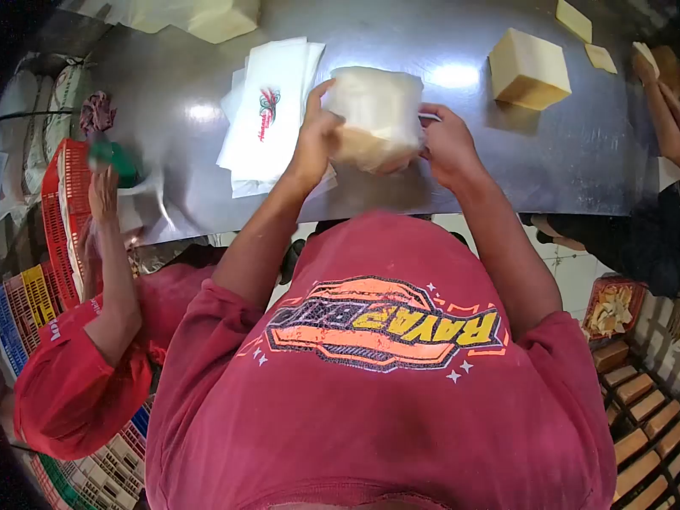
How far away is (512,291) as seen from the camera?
24.1 centimetres

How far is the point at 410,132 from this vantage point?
12.04 inches

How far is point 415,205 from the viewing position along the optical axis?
0.476m

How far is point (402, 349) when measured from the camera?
18.0 cm

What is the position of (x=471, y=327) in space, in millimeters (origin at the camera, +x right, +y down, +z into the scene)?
(106, 59, 188)

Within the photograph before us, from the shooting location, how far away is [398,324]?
194 millimetres

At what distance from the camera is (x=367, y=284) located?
22.6 centimetres

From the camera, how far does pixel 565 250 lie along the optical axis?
3.656 feet

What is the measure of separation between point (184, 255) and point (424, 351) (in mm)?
904

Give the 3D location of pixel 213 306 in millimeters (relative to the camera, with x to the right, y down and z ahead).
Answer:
(-150, 59, 278)

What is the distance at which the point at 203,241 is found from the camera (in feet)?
4.561

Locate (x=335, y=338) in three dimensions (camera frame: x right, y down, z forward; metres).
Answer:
(-0.004, 0.060, 0.182)

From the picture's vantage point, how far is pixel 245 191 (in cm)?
49.0
